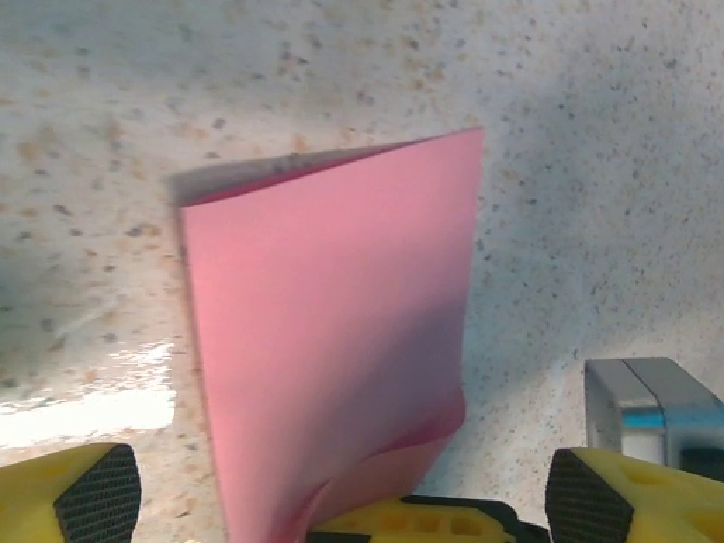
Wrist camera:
<question>point column 723, row 379 further than 0.2 meters from cam</question>
<answer>yes</answer>
<question>Which is at less depth: point column 593, row 94 or point column 235, row 80?</question>
<answer>point column 235, row 80</answer>
<question>Please determine how far apart point column 723, row 379 and point column 332, row 433 are. In m, please. Number only.</question>
<answer>0.472</answer>
<question>Compute the depth of point column 498, row 253 in camera coordinates. In m, please. Number only.</question>
<answer>0.189</answer>
